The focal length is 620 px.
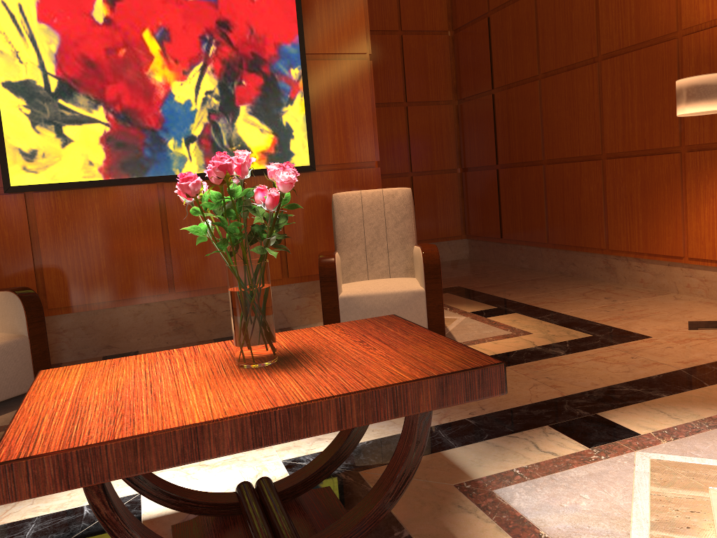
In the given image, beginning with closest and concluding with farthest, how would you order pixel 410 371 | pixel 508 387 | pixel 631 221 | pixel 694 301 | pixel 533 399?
1. pixel 410 371
2. pixel 533 399
3. pixel 508 387
4. pixel 694 301
5. pixel 631 221

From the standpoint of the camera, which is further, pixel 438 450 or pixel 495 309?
pixel 495 309

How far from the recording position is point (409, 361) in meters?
1.65

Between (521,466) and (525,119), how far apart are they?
180 inches

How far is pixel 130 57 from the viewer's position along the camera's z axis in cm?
401

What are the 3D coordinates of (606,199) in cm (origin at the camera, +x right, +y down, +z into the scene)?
(208, -38, 521)

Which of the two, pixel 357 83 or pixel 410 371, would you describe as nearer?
pixel 410 371

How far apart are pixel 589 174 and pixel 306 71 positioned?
8.58ft

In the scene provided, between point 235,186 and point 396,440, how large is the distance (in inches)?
50.5

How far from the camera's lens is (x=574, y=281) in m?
5.46

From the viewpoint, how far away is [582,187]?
544cm

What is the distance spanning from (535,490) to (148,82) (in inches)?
133

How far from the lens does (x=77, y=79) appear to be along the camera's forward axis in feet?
12.8

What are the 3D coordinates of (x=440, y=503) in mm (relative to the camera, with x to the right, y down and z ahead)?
(256, 812, 1945)

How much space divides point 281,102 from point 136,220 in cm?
128

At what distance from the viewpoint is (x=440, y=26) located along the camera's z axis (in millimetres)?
7186

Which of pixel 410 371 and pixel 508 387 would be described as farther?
pixel 508 387

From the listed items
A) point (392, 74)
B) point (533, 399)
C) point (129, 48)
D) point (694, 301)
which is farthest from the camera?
point (392, 74)

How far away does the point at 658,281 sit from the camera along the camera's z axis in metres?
4.82

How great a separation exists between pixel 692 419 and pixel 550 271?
12.3 ft

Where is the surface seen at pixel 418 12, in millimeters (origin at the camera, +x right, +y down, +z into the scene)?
(684, -2647, 7085)

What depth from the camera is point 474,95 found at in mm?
6997

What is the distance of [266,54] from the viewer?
431 centimetres
